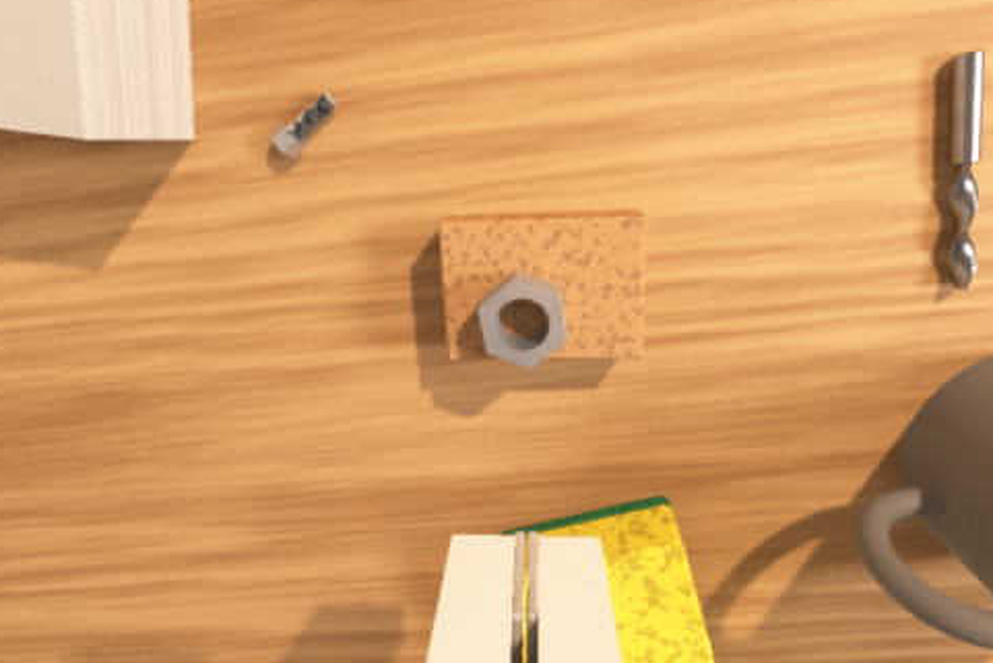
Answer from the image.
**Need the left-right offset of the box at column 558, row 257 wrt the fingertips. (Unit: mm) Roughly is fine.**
10 mm to the right or so.

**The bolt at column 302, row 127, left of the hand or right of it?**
For the bolt at column 302, row 127, it's left.

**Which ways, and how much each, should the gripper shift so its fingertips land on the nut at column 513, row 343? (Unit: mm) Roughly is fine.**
5 mm to the left, 29 mm up and 71 mm forward, relative to the hand.

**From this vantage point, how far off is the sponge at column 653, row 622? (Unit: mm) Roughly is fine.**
It's roughly 223 mm from the lens.

